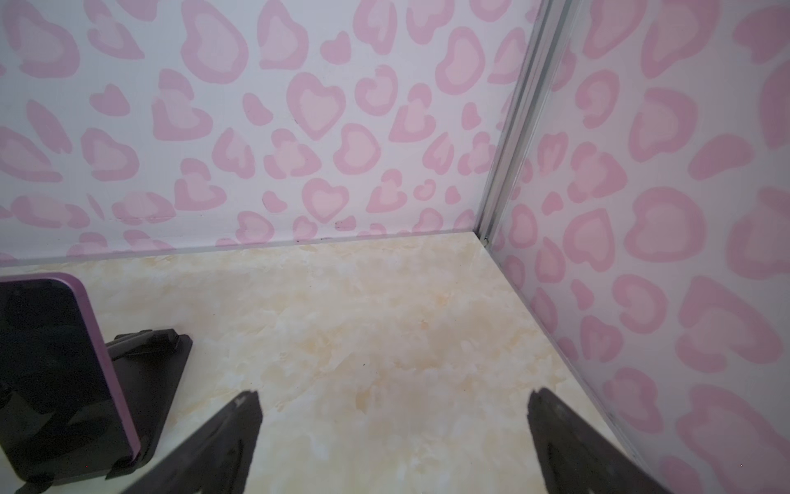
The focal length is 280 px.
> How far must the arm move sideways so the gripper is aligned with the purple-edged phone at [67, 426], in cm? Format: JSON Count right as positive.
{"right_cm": -22.5}
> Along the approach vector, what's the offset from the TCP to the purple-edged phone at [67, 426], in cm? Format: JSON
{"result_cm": 6.0}
